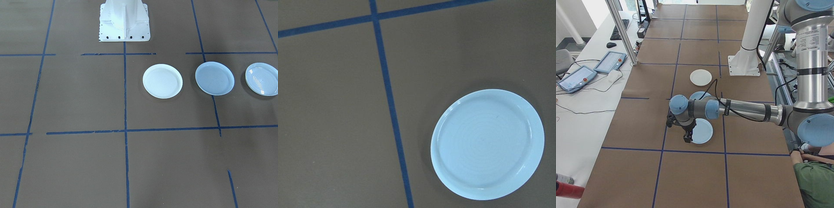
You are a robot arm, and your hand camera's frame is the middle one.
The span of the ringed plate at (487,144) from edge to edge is 190 millimeters.
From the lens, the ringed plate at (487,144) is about 338 millimeters away.
